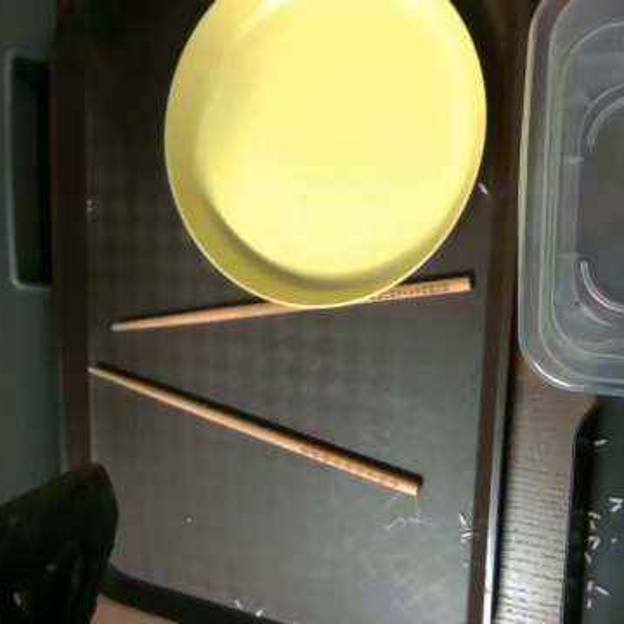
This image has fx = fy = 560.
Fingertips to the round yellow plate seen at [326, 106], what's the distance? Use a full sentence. Measured at the fingertips, my distance to the round yellow plate seen at [326, 106] is 10.2 inches.
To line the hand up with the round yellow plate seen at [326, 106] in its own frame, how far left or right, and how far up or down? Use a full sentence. To line the gripper up with the round yellow plate seen at [326, 106] in its own frame, it should move 1.3 inches to the left and 1.8 inches up.
